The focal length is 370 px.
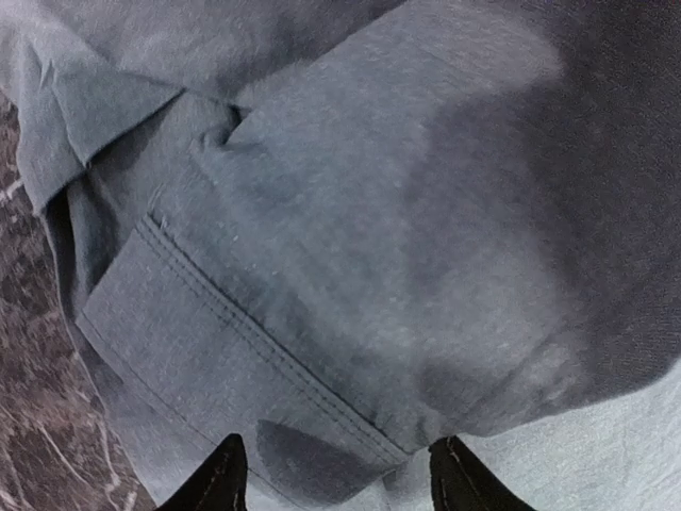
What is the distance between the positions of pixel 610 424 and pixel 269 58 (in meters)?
0.186

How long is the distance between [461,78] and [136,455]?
0.179 metres

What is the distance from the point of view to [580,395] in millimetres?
95

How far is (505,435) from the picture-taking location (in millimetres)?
106

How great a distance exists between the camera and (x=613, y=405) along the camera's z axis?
103 mm

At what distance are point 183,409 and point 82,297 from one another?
0.058 meters

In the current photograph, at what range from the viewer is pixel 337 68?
10.0cm

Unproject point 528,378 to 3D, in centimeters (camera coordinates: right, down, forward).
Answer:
(5.8, 3.6, 9.2)

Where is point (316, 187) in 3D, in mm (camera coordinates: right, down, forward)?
(-4, -19, 101)

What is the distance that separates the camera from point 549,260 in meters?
0.092

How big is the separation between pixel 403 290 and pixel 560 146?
0.212ft

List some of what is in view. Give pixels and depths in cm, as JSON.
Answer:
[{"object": "cuff", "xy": [246, 352], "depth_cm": 10.4}]

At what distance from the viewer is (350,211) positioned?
10.0 centimetres

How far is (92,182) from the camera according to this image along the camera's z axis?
11.5cm

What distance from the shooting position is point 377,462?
100mm
